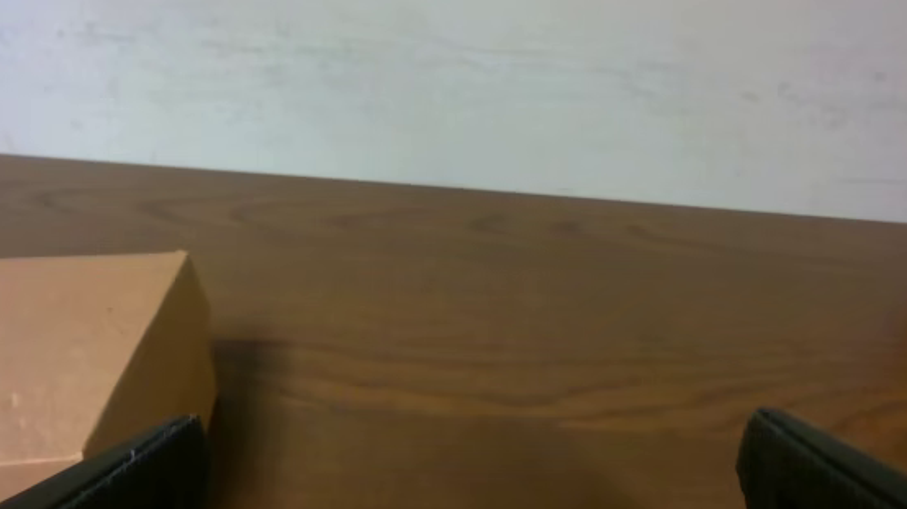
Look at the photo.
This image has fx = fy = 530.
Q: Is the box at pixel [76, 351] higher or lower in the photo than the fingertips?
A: Higher
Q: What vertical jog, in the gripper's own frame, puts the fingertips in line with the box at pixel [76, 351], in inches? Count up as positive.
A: -1.8
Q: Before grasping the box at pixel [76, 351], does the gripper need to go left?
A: Yes
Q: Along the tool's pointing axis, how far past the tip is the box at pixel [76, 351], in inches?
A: 3.8
